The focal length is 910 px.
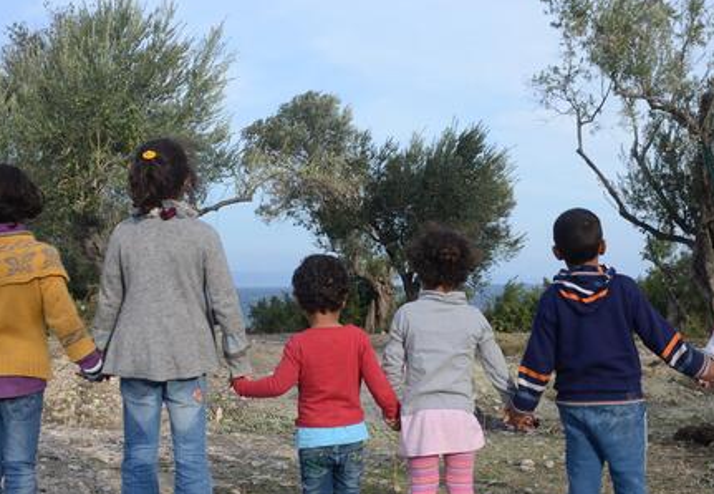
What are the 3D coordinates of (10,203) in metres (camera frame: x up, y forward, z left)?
(0.20, 4.22, 1.56)

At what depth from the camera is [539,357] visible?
4124mm

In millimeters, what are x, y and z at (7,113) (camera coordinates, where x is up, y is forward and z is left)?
(2765, 19497, 7249)

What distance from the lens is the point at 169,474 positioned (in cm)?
627

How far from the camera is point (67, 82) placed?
57.7ft

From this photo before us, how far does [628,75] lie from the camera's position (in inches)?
613

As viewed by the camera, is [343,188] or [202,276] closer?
[202,276]

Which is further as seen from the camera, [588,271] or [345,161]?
[345,161]

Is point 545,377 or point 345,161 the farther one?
point 345,161

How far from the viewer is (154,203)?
417cm

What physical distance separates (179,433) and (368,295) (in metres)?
25.2

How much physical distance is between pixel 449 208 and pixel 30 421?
22.8 metres

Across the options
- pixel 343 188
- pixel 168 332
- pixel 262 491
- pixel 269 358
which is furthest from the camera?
pixel 343 188

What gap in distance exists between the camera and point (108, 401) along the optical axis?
10.4 metres

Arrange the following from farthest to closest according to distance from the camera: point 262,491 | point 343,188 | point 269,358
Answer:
1. point 343,188
2. point 269,358
3. point 262,491

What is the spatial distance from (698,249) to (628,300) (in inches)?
513

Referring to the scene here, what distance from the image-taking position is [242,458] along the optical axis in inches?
286

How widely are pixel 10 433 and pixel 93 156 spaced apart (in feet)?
44.2

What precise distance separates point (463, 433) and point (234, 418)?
21.4 feet

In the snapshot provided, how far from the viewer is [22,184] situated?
13.9ft

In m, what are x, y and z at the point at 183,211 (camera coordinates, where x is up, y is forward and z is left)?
(0.16, 4.21, 0.79)

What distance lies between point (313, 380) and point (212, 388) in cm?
786

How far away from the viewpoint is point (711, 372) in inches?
160
